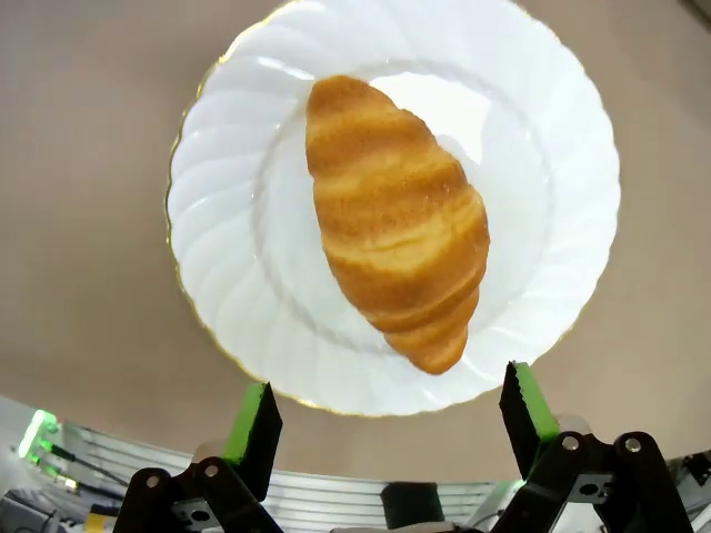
the camera and the spot at pixel (673, 434) more than 800 mm apart?

no

the camera and the spot at pixel (149, 142) more than 260 mm apart?

no

the camera and the spot at pixel (287, 27) more than 200 mm apart?

no

the camera and the spot at pixel (210, 56) more than 300 mm apart?

no

the camera and the spot at pixel (457, 440) more than 210 mm apart?

yes

the camera and the spot at pixel (69, 338) more than 300 mm apart?

no

How far is the spot at pixel (297, 290) from me, looking through this camera (millimetres)? Number only.

196

